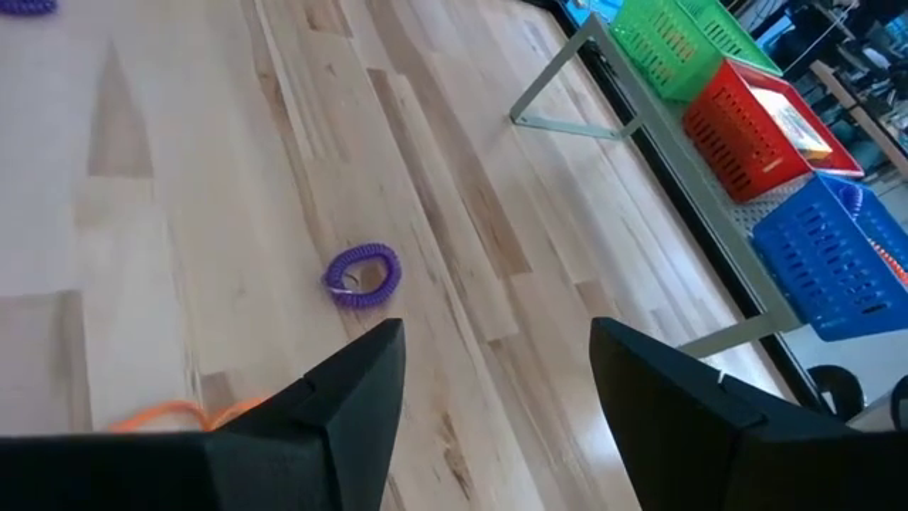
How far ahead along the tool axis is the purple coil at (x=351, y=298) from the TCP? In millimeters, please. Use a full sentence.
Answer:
The forward offset of the purple coil at (x=351, y=298) from the gripper's fingertips along the approach axis is 167 mm.
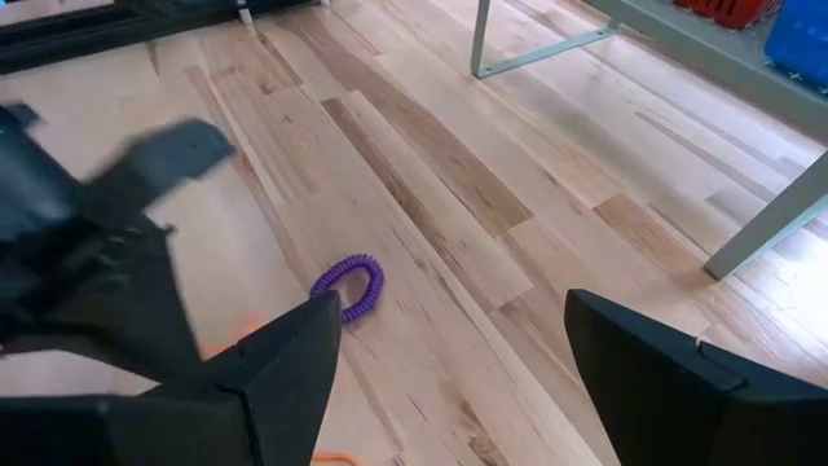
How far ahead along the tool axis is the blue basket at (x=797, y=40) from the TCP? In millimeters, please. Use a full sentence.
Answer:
The forward offset of the blue basket at (x=797, y=40) from the gripper's fingertips along the approach axis is 133 mm.
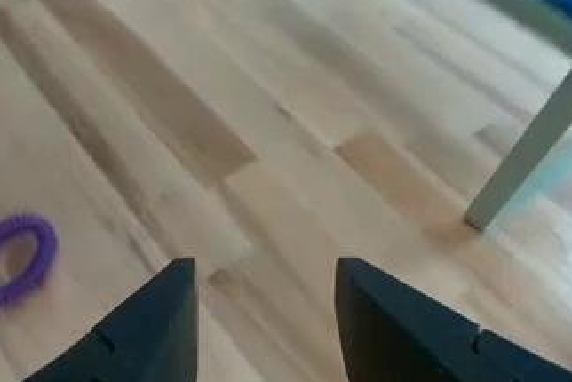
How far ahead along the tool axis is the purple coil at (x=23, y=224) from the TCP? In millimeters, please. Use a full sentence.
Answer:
The forward offset of the purple coil at (x=23, y=224) from the gripper's fingertips along the approach axis is 185 mm.
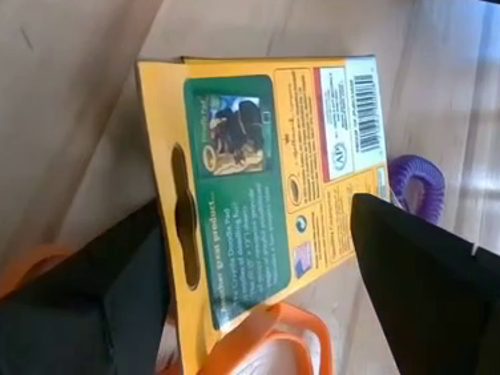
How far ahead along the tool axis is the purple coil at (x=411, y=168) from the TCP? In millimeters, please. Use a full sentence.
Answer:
The forward offset of the purple coil at (x=411, y=168) from the gripper's fingertips along the approach axis is 76 mm.
